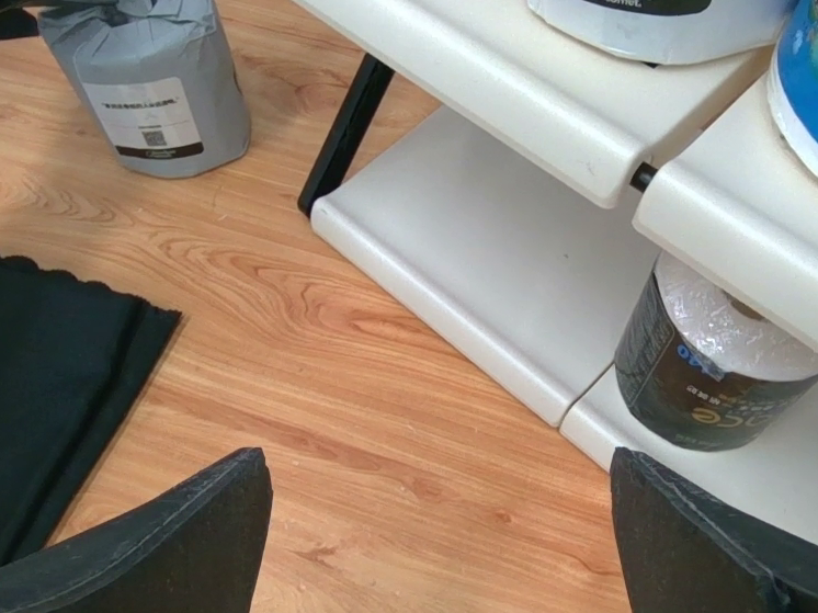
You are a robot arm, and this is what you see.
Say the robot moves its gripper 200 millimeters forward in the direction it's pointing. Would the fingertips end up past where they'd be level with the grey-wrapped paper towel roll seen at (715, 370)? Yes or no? yes
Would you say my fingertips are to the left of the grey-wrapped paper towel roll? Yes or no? yes
